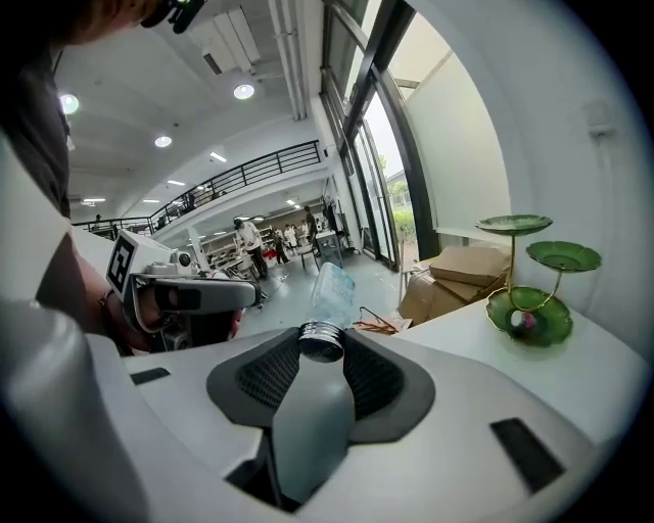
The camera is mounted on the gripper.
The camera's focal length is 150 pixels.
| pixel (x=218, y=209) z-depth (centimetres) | 438 |
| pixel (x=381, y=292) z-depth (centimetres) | 200 |
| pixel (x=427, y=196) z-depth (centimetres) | 121 |
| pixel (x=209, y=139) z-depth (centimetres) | 355 |
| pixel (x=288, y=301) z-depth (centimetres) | 246 |
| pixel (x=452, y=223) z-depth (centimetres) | 103 |
